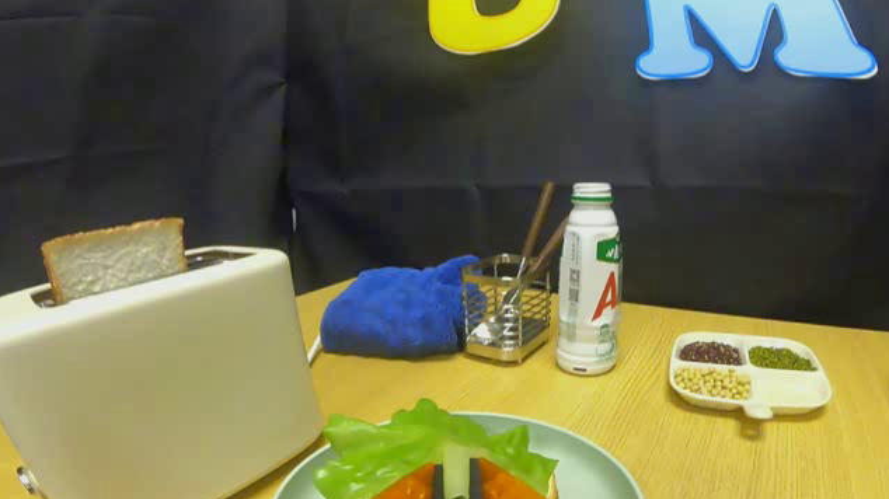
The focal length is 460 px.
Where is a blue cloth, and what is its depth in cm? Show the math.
Position in the image: (398, 309)
Opposite edges: (320, 324), (463, 304)
Size in pixels = sqrt((463 - 320)**2 + (324 - 304)**2) = 144 px
True size ~ 16.5 cm
Depth = focal length * true size / size in pixels = 460 * 16.5 / 144 = 52.7 cm
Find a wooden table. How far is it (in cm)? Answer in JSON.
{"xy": [713, 466], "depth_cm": 27.9}
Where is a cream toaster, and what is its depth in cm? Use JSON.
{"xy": [153, 401], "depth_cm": 20.8}
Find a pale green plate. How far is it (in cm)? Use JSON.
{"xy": [603, 495], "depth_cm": 25.1}
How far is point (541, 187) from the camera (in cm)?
71.5
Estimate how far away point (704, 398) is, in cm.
35.3
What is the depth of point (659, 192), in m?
0.613
